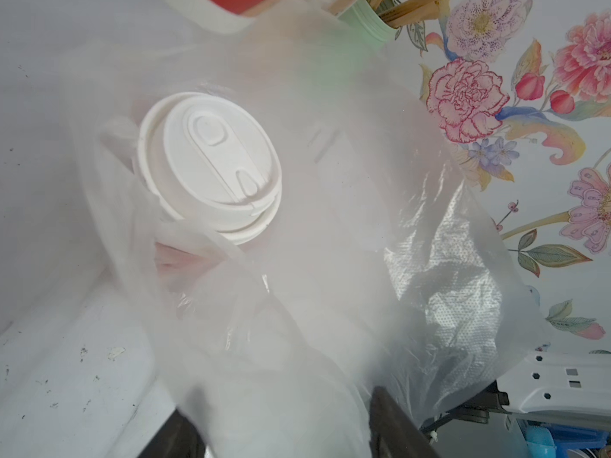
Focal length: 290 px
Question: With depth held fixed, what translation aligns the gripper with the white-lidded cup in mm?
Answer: 38 millimetres left and 57 millimetres up

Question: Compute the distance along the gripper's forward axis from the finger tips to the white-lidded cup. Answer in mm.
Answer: around 110 millimetres

